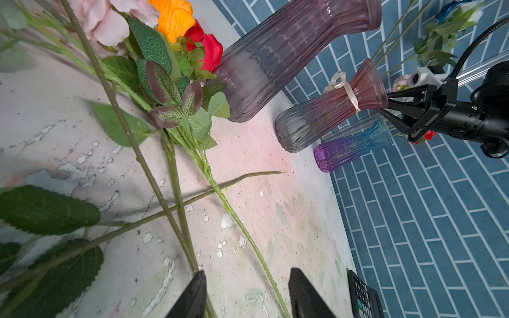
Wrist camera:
Input: In the picture, would the vase at pixel (264, 60) be moved right or left to get to the leaf at pixel (39, 211)?
1: left
2: right
Output: 1
Input: Vertical direction only, in the image: which way is the leaf at pixel (39, 211) from the vase at pixel (264, 60), up or down?
1: up
2: down
Output: 2
Input: If a person carried the vase at pixel (264, 60) to the leaf at pixel (39, 211), would they be moving it farther from the camera or closer to the camera?
1: closer
2: farther
Output: 1
